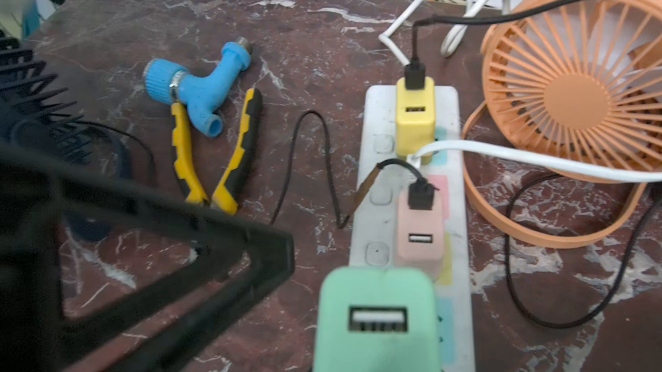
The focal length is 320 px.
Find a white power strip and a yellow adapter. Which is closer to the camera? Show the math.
White power strip: pixel (373, 220), depth ≈ 22.5 cm
Yellow adapter: pixel (415, 116), depth ≈ 20.5 cm
Depths: 20.5 < 22.5
Closer: yellow adapter
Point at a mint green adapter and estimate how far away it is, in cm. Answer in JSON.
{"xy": [377, 368], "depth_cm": 6.3}
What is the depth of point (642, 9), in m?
0.148
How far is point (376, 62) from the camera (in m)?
0.338
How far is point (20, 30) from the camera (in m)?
0.432
